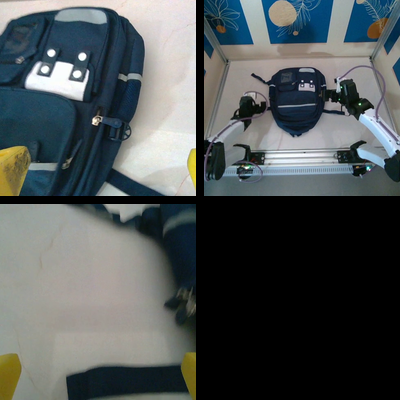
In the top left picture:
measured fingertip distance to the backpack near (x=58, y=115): 0.160 metres
